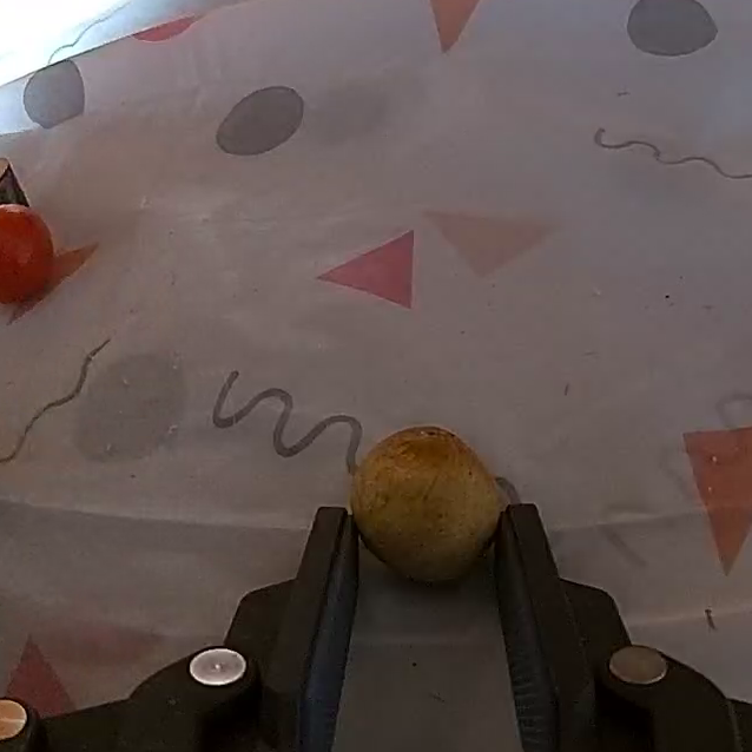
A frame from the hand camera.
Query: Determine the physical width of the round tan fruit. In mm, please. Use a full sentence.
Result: The width of the round tan fruit is 26 millimeters.
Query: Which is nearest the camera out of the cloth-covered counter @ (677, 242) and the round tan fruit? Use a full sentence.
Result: Of the cloth-covered counter and the round tan fruit, the camera is closer to the round tan fruit.
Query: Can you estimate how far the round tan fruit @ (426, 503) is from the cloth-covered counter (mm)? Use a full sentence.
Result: The distance separating the cloth-covered counter and the round tan fruit is roughly 94 millimeters.
